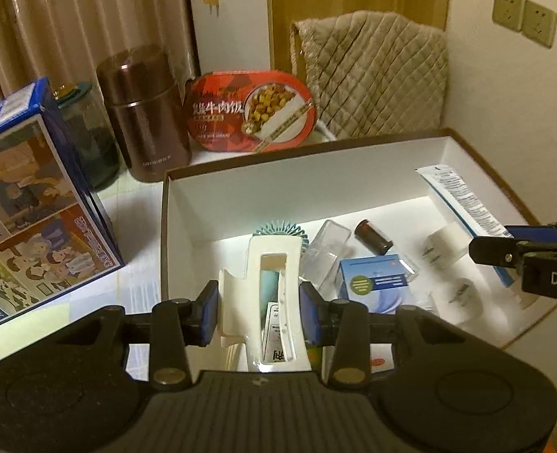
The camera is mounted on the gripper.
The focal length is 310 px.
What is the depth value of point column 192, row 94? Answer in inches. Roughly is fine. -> around 17 in
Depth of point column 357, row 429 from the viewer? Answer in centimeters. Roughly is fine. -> around 5 cm
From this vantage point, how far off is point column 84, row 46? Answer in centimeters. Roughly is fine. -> around 89 cm
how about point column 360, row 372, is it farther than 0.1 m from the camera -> nope
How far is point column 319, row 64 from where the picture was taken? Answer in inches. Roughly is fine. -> around 19 in
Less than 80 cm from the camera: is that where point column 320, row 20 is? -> yep
